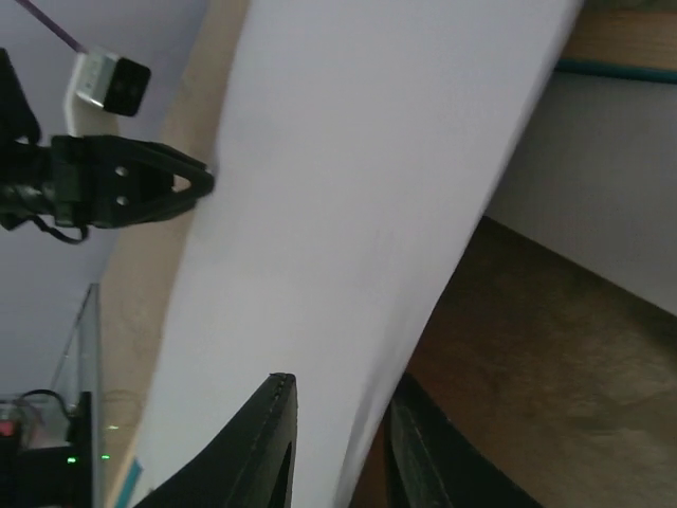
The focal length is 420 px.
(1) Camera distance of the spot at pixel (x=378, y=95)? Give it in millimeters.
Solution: Roughly 182 millimeters.
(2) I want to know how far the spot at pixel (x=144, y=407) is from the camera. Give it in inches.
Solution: Roughly 14.9 inches.
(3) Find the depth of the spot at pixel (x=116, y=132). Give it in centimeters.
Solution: Roughly 32.5 centimeters.
